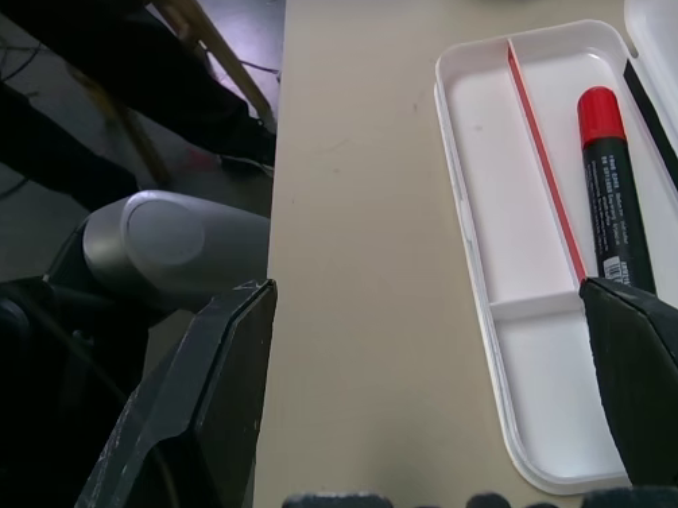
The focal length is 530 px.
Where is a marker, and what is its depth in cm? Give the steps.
Location: (616, 217)
Edge pixels: (590, 196), (635, 188)
Size in pixels = √((635 − 590)² + (196 − 188)²) = 46 px
Physical size ≈ 1.7 cm
Depth = focal length × physical size ÷ size in pixels = 530 × 1.7 ÷ 46 = 19.6 cm
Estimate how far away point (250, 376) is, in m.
0.10
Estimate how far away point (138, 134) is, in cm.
127.1
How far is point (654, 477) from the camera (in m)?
0.09
